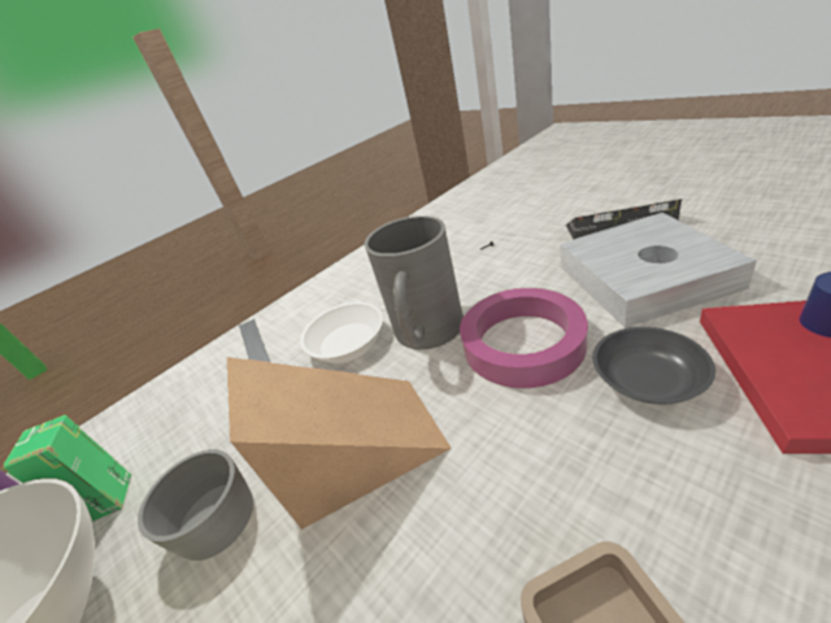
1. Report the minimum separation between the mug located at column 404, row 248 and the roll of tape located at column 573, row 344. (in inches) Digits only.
0.4
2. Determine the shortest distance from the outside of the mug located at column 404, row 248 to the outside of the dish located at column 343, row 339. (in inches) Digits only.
0.3
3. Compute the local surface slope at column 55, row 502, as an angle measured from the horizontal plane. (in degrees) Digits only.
67
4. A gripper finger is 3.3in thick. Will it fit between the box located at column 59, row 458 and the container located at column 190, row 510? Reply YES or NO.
NO
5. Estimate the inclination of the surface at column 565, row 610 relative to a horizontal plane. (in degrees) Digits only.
0
